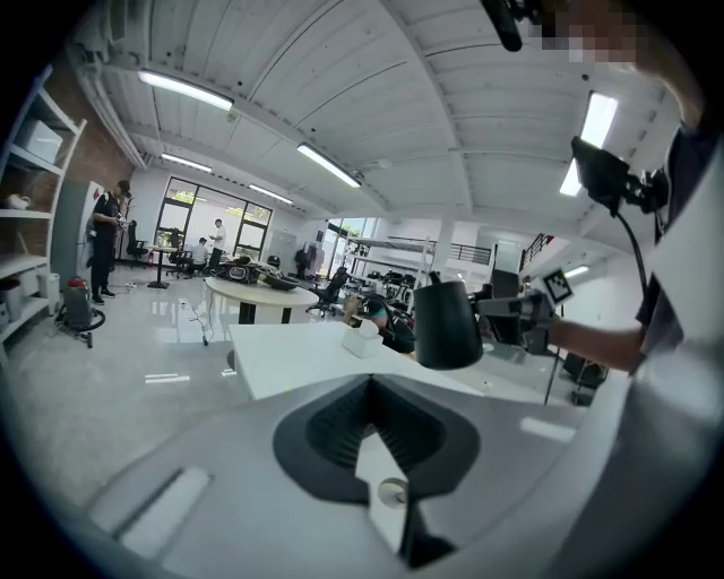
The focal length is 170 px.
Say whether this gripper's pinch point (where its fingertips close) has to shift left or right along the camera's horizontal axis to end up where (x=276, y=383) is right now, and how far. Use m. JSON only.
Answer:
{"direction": "left", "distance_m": 0.230}

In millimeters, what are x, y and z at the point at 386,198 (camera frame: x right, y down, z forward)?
(444, -2079, 3584)

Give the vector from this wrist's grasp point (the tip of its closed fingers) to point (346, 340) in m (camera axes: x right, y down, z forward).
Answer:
(-0.088, 0.153, 0.559)

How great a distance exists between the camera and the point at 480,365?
104.55 inches

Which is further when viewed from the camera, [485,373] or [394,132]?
[485,373]

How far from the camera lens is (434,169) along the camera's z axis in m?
2.166

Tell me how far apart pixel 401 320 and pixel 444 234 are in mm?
2525

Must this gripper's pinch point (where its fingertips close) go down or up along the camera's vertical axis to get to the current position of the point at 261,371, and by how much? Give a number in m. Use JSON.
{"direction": "down", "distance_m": 0.163}

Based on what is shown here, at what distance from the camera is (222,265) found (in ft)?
3.942

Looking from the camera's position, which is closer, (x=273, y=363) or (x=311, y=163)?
(x=273, y=363)

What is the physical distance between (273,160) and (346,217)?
2447 millimetres

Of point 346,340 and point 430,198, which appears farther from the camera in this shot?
point 430,198

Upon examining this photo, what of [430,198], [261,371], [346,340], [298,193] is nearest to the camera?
[261,371]

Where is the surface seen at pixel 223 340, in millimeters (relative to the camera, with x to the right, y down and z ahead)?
(-1643, 587, 1580)

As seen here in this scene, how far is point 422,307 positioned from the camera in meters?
0.297

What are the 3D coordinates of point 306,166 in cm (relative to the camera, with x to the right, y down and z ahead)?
(-119.0, -242.4, 282.3)

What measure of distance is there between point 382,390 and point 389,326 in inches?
50.58

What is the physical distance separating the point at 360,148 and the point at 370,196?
4.077ft

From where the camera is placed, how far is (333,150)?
2243 millimetres

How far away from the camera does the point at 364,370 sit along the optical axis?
543 millimetres

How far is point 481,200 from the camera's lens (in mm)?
2531

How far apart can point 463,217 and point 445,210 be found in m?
0.398

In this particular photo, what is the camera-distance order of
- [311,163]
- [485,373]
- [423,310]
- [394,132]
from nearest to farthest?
[423,310] → [394,132] → [485,373] → [311,163]

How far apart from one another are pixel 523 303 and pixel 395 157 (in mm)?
2609

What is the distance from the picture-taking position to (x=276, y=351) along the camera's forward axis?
505 mm

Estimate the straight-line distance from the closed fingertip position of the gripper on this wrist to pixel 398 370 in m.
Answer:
0.551

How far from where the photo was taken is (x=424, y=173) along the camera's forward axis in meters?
2.357
